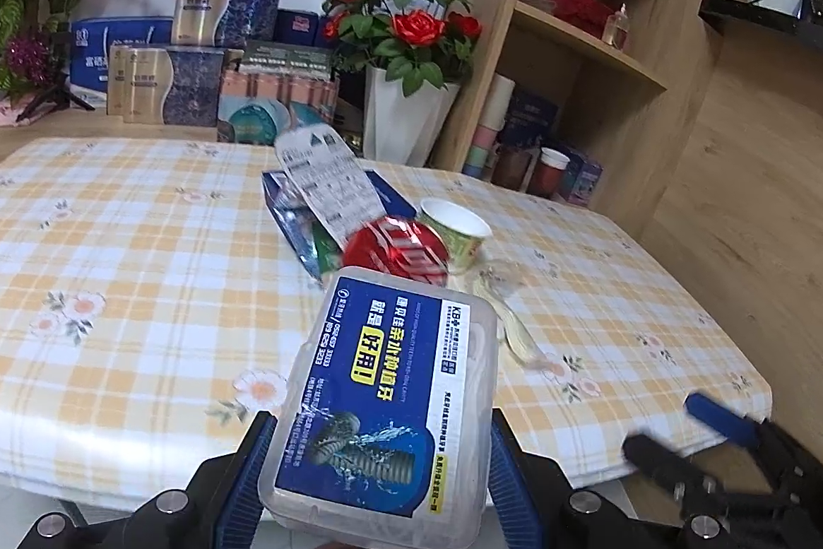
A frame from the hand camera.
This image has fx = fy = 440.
What gripper opening do I need for the white printed package? 0.050 m
Estimate the real-world distance between the green paper cup at 463,248 and the white printed package at 377,458. Around 0.380 m, point to point.
Figure out whether the green paper cup or the white printed package is nearer the camera. the white printed package
